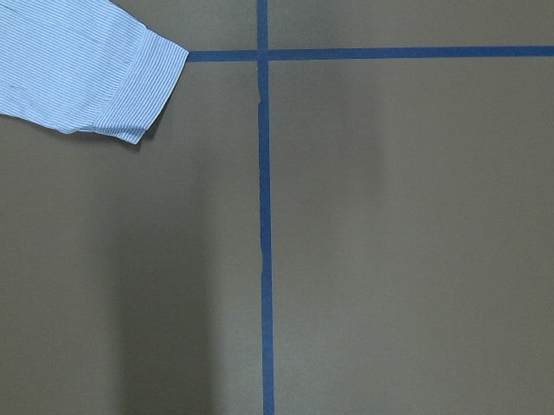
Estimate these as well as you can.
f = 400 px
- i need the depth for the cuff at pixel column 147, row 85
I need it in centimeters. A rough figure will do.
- The camera is 37cm from the cuff at pixel column 147, row 85.
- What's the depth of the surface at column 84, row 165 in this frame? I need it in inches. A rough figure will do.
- I'd estimate 15in.
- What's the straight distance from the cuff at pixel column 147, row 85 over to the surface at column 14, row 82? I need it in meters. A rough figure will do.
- My estimate is 0.12m.
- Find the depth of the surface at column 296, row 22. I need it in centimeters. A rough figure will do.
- Approximately 37cm.
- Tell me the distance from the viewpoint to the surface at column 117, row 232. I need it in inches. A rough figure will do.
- Approximately 14in.
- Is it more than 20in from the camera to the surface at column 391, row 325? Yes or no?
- No.
